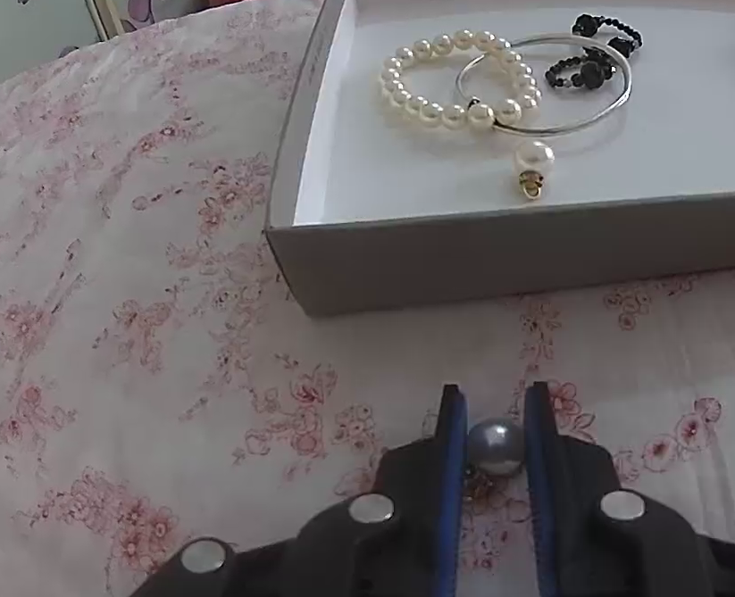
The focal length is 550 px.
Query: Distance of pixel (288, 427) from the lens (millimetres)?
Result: around 137 millimetres
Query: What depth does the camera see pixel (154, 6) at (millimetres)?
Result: around 1490 millimetres
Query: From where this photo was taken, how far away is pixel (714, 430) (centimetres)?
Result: around 11.0 centimetres
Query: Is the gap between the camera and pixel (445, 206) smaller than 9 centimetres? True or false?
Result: false
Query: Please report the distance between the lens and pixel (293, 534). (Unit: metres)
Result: around 0.120 metres
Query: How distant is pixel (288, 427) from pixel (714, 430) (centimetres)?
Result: around 10.6 centimetres
